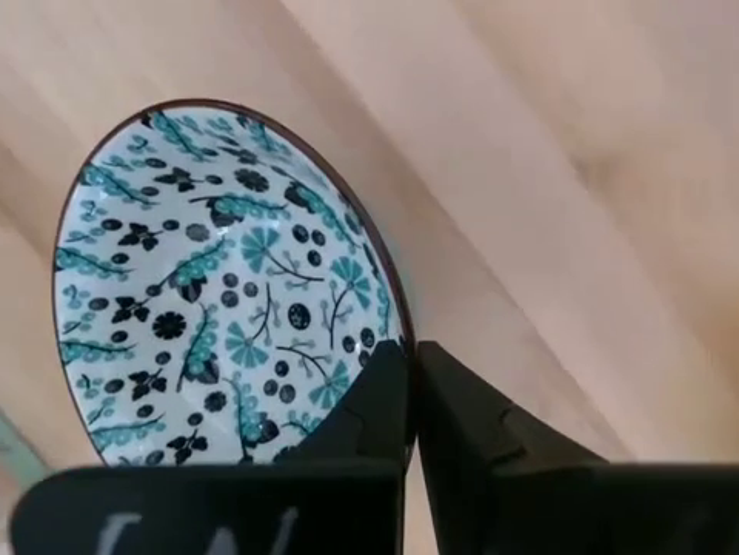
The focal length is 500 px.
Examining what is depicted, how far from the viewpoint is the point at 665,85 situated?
18.0cm

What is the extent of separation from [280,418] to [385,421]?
101mm

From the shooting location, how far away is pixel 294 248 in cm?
15.9

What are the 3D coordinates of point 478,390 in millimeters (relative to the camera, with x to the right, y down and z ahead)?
(18, 18, 81)

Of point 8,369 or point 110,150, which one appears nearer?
point 110,150

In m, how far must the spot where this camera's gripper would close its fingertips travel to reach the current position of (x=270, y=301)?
0.07

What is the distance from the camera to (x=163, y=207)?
0.15 meters

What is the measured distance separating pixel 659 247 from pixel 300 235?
0.14m

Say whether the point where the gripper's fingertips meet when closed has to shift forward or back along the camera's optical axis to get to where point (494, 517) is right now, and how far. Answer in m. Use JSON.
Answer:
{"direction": "back", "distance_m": 0.051}

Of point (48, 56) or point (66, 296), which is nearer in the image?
point (66, 296)

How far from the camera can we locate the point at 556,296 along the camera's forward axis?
19.3cm

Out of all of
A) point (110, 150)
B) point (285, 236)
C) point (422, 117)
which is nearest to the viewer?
point (110, 150)

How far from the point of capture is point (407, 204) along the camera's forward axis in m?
0.19

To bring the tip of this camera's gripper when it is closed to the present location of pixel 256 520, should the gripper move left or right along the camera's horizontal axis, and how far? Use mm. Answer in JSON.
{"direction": "left", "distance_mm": 18}

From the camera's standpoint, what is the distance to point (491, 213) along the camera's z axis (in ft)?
0.62

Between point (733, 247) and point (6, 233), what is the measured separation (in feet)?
0.94

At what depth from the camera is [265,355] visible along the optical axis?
0.546ft

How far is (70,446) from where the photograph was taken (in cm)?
21.3

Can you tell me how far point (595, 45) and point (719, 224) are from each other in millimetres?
81

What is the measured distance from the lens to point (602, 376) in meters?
0.20

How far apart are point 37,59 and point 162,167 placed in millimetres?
98

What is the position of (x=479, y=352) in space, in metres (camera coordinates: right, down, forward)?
(0.044, 0.030, 0.198)

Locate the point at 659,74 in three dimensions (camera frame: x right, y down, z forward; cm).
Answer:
(10.5, -7.3, 18.0)

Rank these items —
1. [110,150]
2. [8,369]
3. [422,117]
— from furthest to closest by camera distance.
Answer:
[8,369] > [422,117] > [110,150]

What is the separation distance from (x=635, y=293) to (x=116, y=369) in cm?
18.7

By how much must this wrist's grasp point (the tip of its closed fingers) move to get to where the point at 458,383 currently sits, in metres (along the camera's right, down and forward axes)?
(0.005, -0.002, -0.026)

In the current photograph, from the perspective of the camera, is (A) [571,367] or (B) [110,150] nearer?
(B) [110,150]
